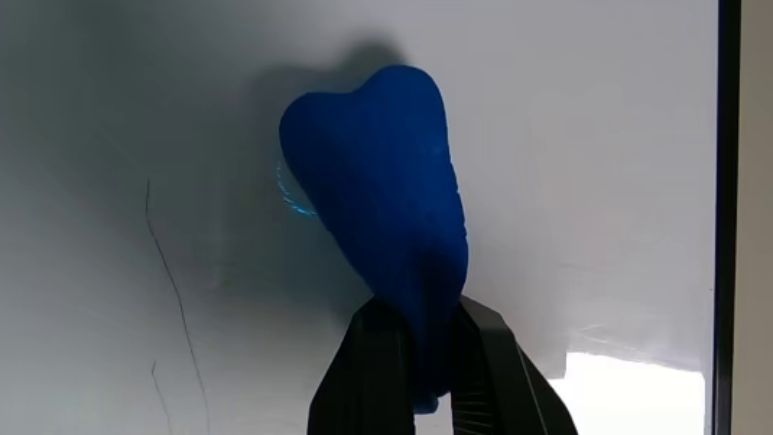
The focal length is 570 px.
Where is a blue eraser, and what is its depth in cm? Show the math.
Pixel: (366, 151)
Edge pixels: (351, 92), (447, 380)
Size in pixels = √((447 - 351)² + (380 - 92)²) = 304 px
Real size ≈ 6.3 cm
Depth = focal length · real size / size in pixels = 570 · 6.3 / 304 = 11.8 cm
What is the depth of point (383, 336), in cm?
10.1
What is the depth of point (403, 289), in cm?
11.7
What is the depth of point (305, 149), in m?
0.115
